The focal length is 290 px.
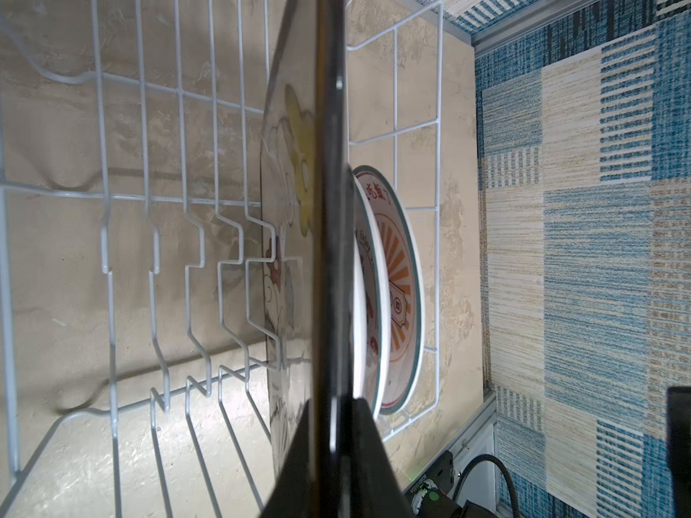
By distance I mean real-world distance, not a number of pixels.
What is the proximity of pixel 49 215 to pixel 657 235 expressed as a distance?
74.7 cm

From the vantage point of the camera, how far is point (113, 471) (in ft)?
0.759

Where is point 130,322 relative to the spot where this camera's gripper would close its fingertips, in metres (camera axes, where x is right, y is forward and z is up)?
(-0.171, 0.136, 0.000)

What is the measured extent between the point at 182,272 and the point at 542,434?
0.772 metres

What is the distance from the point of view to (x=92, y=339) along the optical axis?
0.217 m

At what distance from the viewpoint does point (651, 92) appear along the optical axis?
0.446 meters

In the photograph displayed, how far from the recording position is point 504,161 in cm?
61.4

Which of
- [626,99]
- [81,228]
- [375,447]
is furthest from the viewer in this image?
[626,99]

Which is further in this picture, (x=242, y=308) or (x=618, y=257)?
(x=618, y=257)

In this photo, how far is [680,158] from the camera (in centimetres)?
43.5

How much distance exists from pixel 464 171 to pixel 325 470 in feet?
1.932

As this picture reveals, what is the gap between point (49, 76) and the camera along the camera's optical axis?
190 millimetres

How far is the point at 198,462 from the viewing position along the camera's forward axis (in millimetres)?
270

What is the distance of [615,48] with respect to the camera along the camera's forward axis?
0.466 metres

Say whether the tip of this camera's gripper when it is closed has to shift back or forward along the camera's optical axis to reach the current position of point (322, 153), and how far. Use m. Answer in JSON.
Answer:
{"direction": "back", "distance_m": 0.030}

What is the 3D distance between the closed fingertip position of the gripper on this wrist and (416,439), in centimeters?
49.2

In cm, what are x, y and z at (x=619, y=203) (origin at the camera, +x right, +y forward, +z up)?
(45.8, 49.3, 8.7)

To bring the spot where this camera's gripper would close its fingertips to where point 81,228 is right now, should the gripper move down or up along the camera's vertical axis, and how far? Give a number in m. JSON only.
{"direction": "up", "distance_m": 0.069}

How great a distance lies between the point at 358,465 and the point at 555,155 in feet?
2.165

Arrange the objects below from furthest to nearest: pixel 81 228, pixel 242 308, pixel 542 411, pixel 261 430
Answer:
pixel 542 411 > pixel 261 430 > pixel 242 308 > pixel 81 228

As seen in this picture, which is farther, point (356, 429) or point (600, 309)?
point (600, 309)

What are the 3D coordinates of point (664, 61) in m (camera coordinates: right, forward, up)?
(0.469, 0.432, 0.272)

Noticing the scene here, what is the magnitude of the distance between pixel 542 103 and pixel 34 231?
733mm

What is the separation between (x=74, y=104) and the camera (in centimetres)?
20.1

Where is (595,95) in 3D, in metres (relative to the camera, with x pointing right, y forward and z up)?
(0.423, 0.492, 0.260)

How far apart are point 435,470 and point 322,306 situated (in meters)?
0.615

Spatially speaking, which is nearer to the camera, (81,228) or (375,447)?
(375,447)
